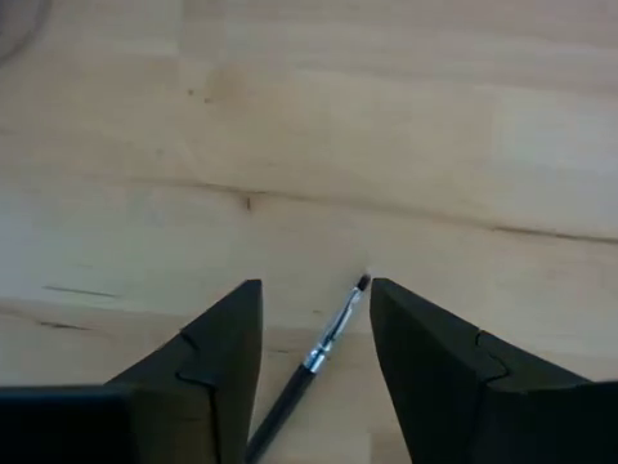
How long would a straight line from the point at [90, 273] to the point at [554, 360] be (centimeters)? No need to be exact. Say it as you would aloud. sixteen centimetres
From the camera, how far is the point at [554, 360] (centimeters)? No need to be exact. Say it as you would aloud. fifteen centimetres
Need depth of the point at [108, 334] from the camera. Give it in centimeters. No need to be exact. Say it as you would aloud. fourteen centimetres
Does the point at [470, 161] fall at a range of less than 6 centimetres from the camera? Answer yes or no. no
